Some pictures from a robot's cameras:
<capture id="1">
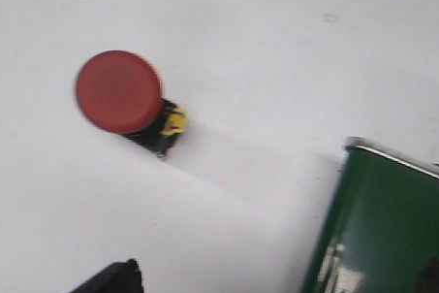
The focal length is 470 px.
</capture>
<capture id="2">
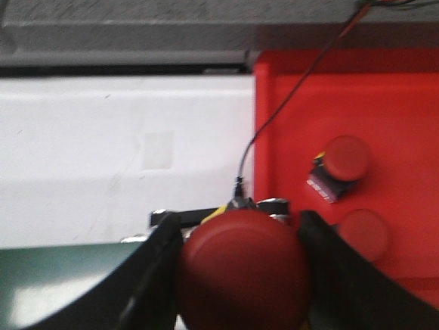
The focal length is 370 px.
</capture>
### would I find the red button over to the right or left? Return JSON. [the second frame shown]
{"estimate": "right"}

